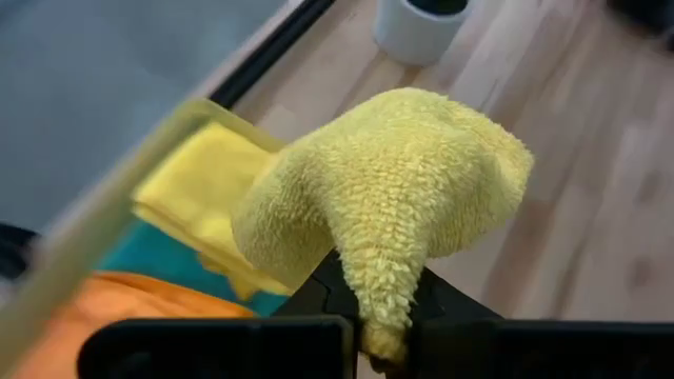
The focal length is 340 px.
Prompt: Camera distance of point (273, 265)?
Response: Point (273, 265) sits 136 mm from the camera.

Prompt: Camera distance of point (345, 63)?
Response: Point (345, 63) sits 410 mm from the camera.

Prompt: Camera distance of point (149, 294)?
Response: Point (149, 294) sits 273 mm from the camera.

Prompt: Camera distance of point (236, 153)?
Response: Point (236, 153) sits 292 mm from the camera.

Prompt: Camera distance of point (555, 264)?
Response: Point (555, 264) sits 372 mm from the camera.

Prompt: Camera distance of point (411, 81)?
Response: Point (411, 81) sits 418 mm from the camera.

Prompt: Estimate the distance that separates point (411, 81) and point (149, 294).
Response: Point (411, 81) and point (149, 294) are 357 mm apart.

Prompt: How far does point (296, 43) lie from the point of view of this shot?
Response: The estimated depth of point (296, 43) from the camera is 407 mm.

